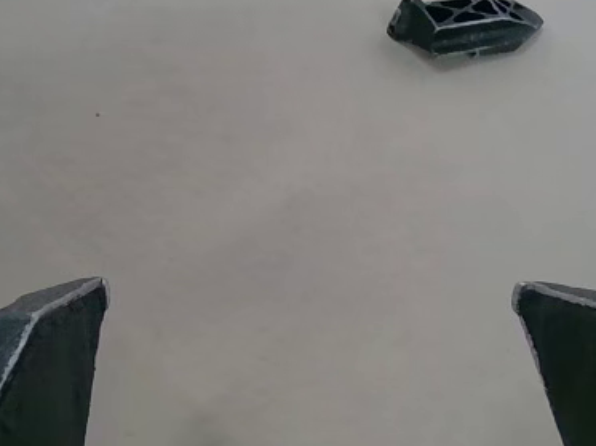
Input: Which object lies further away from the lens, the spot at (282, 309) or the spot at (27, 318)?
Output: the spot at (282, 309)
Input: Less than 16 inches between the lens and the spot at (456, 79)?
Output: yes
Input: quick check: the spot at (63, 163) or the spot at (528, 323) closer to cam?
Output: the spot at (528, 323)
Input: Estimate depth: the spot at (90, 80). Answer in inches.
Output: 8.0 inches
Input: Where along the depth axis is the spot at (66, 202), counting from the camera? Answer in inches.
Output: 6.8 inches
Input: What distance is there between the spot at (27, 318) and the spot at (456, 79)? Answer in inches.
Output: 8.1 inches
